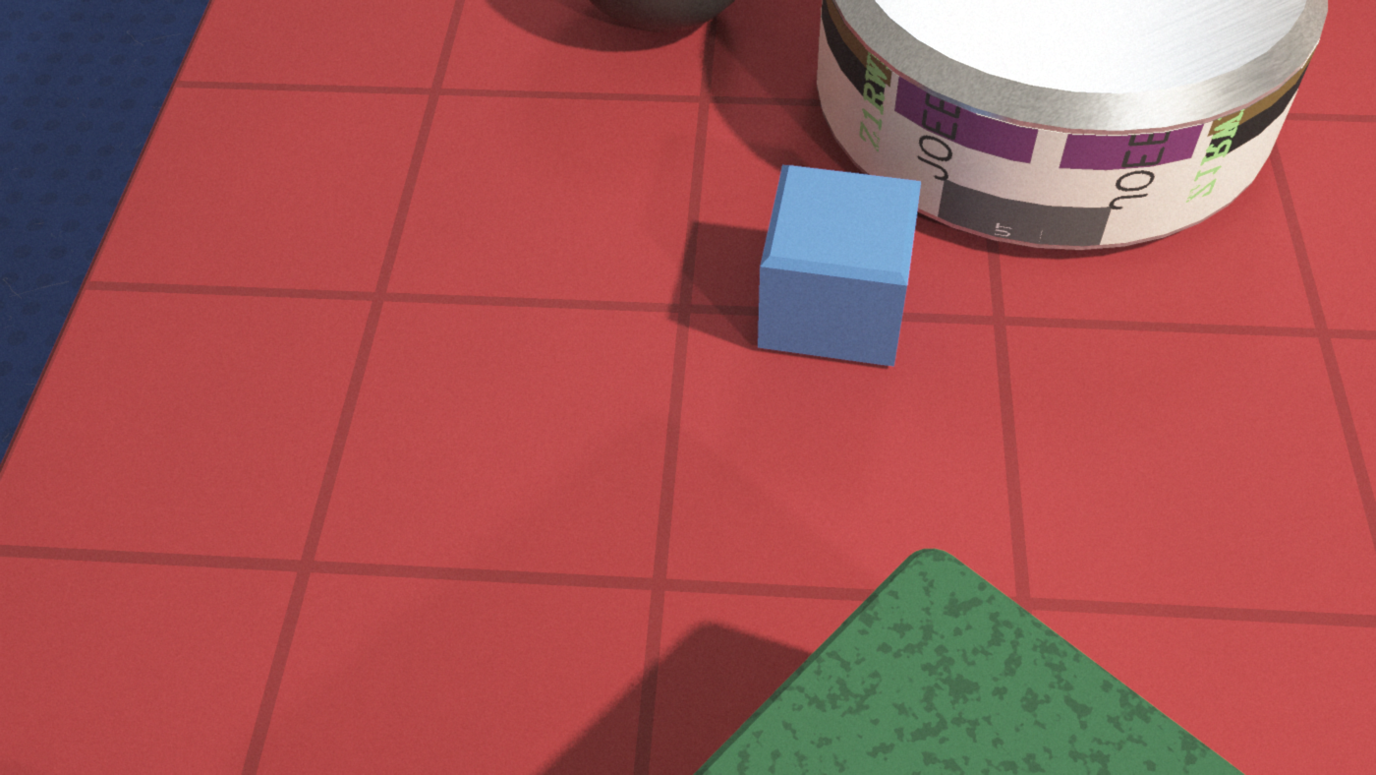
**Depth-wise, which is further back, the spot at (501, 72) or the spot at (143, 13)?**
The spot at (143, 13)

**Compared with the cube @ (836, 265), is the spot at (1319, 63) farther from the camera?**
Yes

**Camera distance of the spot at (809, 267)?**
Around 20 cm

**depth from camera for the spot at (1010, 663)**
Around 15 cm

